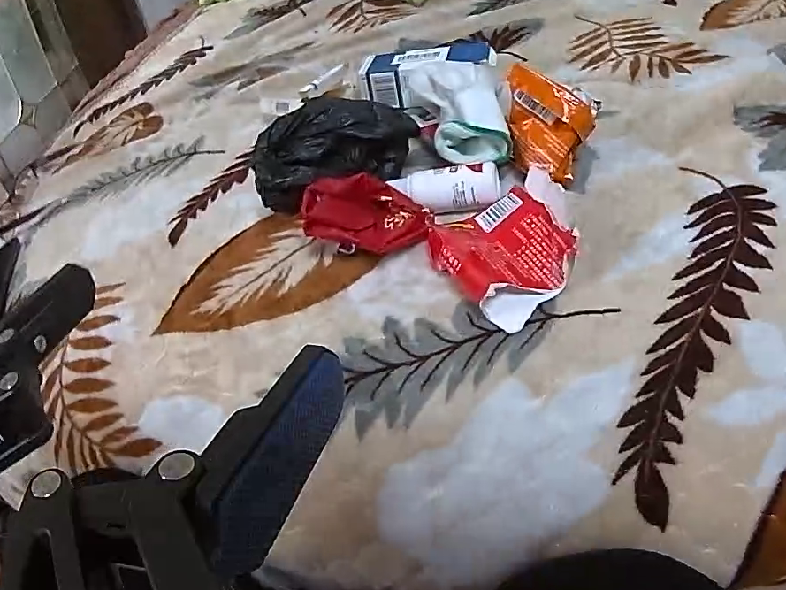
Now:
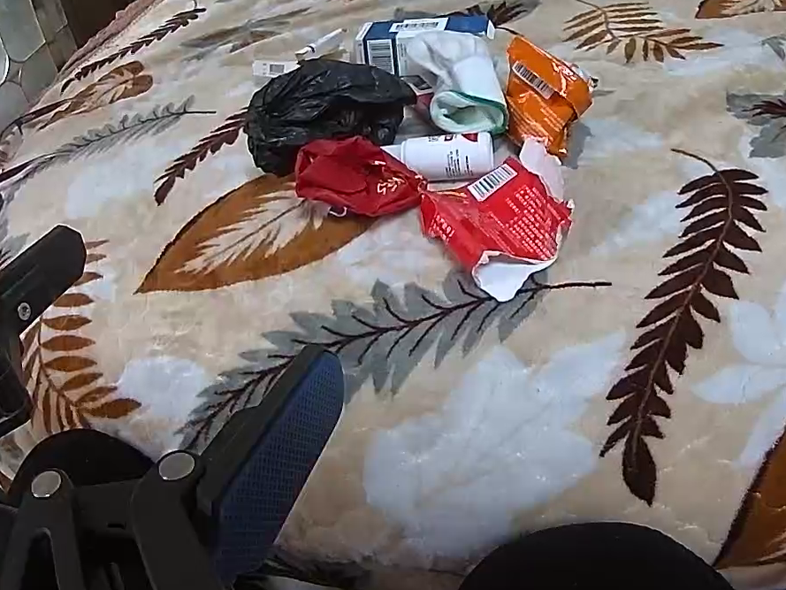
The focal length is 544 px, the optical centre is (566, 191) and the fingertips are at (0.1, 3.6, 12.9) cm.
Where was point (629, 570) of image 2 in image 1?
out of view
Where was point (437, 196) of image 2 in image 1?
[443, 229]
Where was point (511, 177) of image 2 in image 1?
[517, 206]
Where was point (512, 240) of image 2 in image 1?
[520, 270]
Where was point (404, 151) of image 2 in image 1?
[410, 185]
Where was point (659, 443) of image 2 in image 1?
[671, 469]
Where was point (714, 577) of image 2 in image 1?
out of view
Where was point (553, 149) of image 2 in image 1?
[557, 176]
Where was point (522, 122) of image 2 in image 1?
[527, 149]
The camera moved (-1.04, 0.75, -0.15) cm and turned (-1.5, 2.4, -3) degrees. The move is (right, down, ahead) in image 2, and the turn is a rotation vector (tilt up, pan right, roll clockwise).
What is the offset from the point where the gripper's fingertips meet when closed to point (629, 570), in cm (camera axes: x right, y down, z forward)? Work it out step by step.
In image 1: out of view, so can't triangulate
Estimated depth: about 16.9 cm
Right of the camera: about 2.4 cm
Down from the camera: about 14.4 cm
Offset = (right, down, depth) - fingertips = (2.4, 14.4, 16.9) - (0.1, 3.6, 12.9) = (2.3, 10.8, 4.0) cm
Would the fingertips close on that exact spot? no
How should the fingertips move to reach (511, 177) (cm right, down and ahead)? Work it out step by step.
In image 1: (517, 206)
Lens distortion: small
With the camera's turn undone = (517, 206) rotated by (1.5, -2.4, 3) degrees = (494, 189)
Shift in x = 494 - 511 = -17 px
Pixels from centre = 494 - 566 = -72 px
Depth = (focal length * move right - pixels from centre * move ahead) / shift = (544 * (-1.04) - (-72) * (-0.15)) / (-17) = (-565.76 - 10.8) / (-17) = -576.56 / (-17) = 33.9 cm
Right of the camera = (x - centre x) * depth / focal length = (511 - 566) * 33.9 / 544 = -3.4 cm
Down from the camera = (y - centre y) * depth / focal length = (177 - 191) * 33.9 / 544 = -0.9 cm
Offset = (right, down, depth) - fingertips = (-3.4, -0.9, 33.9) - (0.1, 3.6, 12.9) = (-3.5, -4.5, 21.0) cm
Would the fingertips close on that exact spot? no
